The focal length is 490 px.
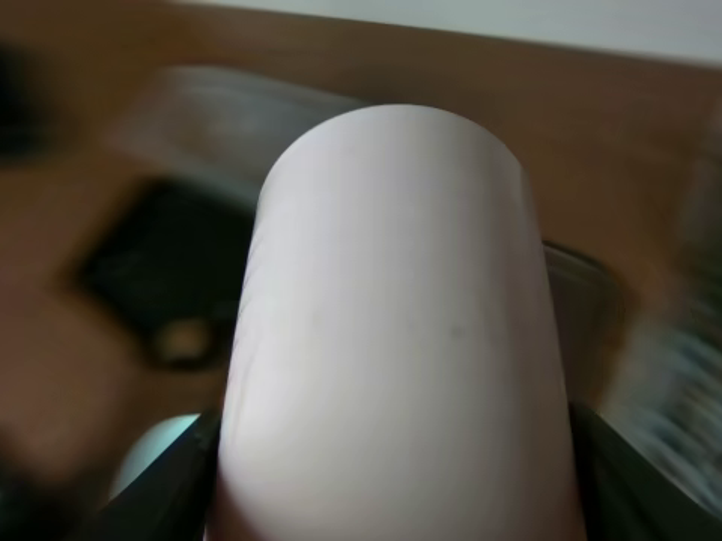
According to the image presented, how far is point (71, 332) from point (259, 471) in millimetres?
701

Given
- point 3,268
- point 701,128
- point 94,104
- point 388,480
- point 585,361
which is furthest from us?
point 94,104

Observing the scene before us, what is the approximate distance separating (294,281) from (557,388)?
4.8cm

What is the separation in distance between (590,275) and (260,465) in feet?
1.359

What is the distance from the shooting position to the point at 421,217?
78 mm

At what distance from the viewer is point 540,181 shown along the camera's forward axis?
0.488m

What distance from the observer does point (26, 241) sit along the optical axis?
0.810 metres

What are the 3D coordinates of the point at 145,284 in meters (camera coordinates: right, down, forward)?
(-0.274, 0.018, 0.651)

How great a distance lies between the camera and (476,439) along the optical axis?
6.5 cm

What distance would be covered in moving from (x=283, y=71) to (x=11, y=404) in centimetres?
58.2

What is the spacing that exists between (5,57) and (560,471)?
0.332m

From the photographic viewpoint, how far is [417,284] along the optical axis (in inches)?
2.82

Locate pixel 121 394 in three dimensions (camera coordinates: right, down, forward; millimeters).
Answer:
(-271, 141, 580)

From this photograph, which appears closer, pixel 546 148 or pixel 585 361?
pixel 585 361

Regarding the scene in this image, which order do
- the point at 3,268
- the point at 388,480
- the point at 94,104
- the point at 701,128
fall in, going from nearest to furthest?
the point at 388,480, the point at 701,128, the point at 3,268, the point at 94,104

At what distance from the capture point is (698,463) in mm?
318

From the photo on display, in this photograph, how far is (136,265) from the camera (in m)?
0.676

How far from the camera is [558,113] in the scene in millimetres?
518

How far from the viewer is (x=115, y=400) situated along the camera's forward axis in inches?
22.86

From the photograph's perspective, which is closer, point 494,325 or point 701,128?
point 494,325

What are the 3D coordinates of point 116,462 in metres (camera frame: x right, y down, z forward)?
(-0.256, 0.203, 0.538)

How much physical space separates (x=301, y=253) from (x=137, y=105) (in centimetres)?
92.9

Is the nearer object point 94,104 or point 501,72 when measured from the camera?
point 501,72
